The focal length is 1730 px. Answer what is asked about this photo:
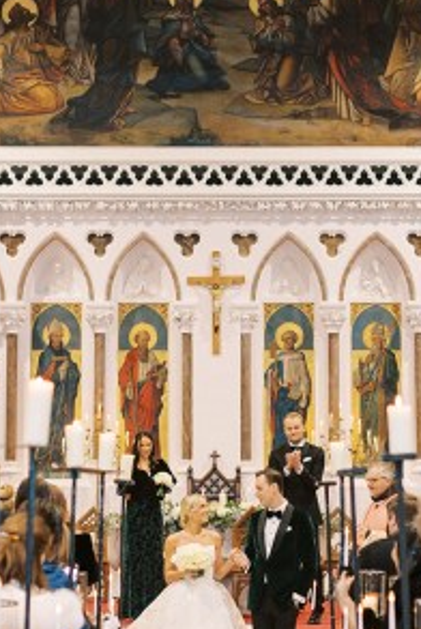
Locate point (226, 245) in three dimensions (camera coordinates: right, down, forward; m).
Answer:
(0.19, -0.79, 19.88)

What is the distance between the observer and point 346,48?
2010 centimetres

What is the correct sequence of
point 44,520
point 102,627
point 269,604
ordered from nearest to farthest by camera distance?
point 44,520 → point 102,627 → point 269,604

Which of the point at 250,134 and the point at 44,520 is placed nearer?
the point at 44,520

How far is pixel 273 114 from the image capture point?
2003 cm

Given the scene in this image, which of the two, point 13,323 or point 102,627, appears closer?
point 102,627

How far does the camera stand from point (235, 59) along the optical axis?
20116mm

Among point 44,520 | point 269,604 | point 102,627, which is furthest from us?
point 269,604

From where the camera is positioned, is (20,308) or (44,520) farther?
(20,308)

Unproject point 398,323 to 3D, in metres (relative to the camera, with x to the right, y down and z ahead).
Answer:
(2.16, 0.10, 19.83)

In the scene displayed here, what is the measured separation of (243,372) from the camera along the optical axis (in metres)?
19.8

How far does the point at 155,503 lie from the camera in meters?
16.9

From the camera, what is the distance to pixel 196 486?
1942 cm

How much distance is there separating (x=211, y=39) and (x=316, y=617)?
7.68 metres

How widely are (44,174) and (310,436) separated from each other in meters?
4.26

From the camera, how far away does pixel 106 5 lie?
20193mm

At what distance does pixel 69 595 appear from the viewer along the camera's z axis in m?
6.37

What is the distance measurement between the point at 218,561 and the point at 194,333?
19.9ft

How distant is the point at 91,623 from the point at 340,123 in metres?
11.6

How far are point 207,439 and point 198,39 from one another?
15.3 feet

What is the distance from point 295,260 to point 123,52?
3149mm

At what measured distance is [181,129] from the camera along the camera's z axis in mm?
19978

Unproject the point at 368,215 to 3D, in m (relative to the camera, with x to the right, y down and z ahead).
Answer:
(1.81, -1.13, 19.79)
